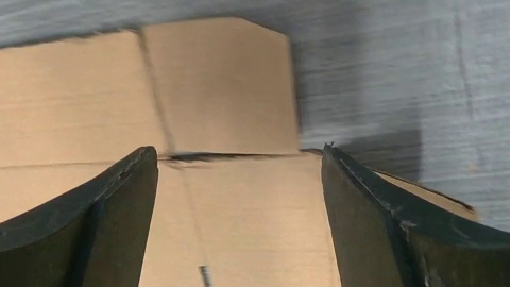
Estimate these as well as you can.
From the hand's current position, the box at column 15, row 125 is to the left.
